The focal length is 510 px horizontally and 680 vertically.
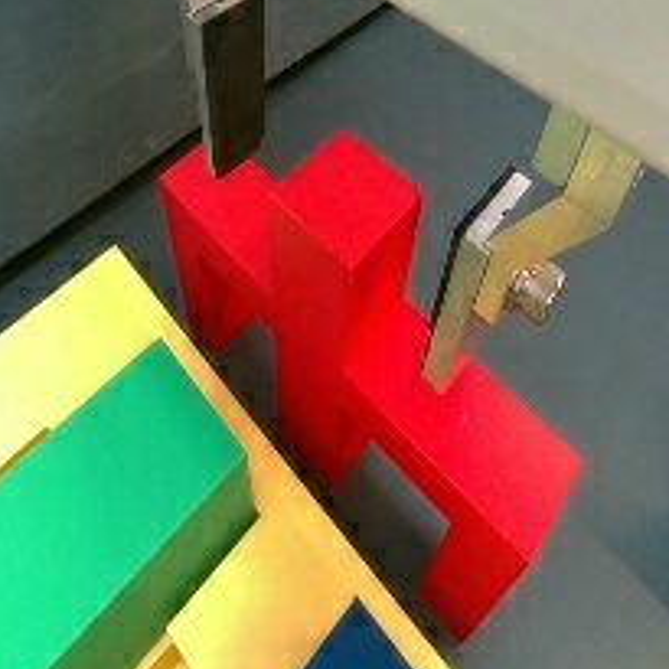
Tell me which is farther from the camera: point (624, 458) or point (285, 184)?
point (624, 458)

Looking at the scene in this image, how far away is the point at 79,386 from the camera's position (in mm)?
159

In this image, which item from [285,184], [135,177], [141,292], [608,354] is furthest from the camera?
[135,177]

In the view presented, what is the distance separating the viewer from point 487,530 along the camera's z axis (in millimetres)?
136

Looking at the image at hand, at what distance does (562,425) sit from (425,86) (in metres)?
0.19

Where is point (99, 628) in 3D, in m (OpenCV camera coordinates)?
(-0.051, 0.048, 0.107)

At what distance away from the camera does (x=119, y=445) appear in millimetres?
121

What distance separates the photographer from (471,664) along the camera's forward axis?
0.594 ft

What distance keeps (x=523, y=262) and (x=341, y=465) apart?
111 mm

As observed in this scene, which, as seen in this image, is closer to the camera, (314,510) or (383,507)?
(314,510)

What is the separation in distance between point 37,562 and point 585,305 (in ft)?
0.82

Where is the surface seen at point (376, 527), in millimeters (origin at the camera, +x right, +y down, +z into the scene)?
(16, 57, 202)

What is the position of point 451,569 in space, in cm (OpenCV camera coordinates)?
(3.7, 5.5, 16.2)

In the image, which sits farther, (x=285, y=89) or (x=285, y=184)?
(x=285, y=89)

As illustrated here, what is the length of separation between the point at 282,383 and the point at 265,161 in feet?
0.46

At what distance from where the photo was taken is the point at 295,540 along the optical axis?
0.464ft

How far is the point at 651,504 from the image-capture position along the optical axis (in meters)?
0.21

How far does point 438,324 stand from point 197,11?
0.08m

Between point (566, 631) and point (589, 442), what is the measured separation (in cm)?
6.4

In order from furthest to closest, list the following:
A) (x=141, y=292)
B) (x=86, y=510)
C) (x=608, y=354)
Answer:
(x=608, y=354) → (x=141, y=292) → (x=86, y=510)

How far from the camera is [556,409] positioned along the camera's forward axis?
23.2 cm

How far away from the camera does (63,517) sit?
4.43 inches

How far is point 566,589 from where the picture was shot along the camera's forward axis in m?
0.20
